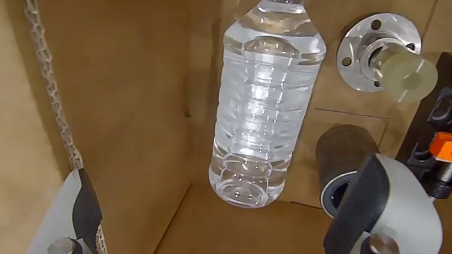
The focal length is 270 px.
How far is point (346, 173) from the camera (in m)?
0.192
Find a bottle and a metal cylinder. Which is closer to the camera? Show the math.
Bottle: at (275, 51), depth ≈ 17.6 cm
Metal cylinder: at (344, 148), depth ≈ 21.5 cm
Depths: 17.6 < 21.5
Closer to the camera: bottle
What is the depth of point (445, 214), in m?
0.254
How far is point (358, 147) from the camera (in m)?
0.213
